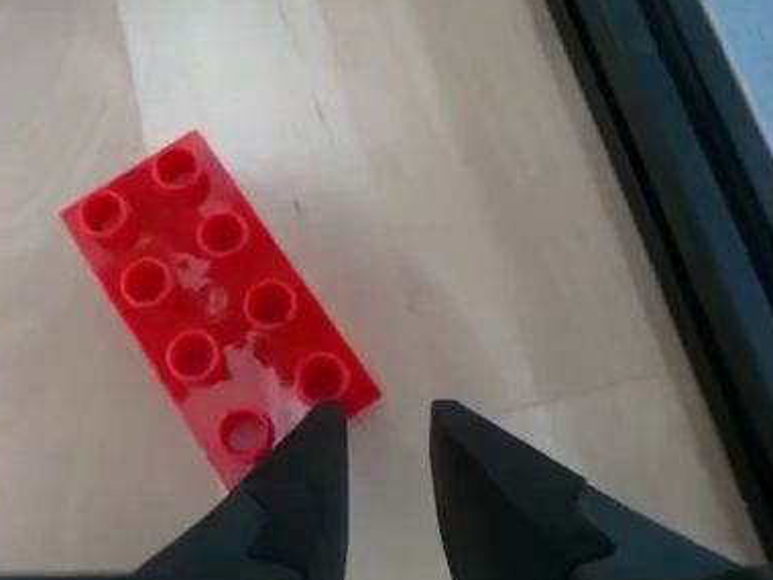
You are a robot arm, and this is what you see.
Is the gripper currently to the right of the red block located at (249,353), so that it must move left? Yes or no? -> Yes
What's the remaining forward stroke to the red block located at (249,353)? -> 2.0 cm
